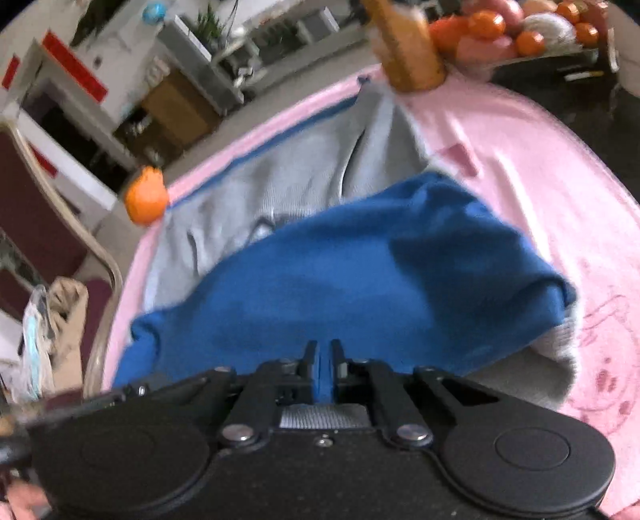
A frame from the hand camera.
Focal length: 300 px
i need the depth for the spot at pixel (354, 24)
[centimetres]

Approximately 148.3 centimetres.

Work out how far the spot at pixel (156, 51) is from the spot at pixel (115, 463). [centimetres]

approx 269.0 centimetres

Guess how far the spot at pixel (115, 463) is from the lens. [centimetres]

3.7 centimetres from the camera.

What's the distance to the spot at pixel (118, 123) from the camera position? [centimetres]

About 197.4 centimetres from the camera.

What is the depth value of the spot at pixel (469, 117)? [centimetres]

I'd say 26.4 centimetres.

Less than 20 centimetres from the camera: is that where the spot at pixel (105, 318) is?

no

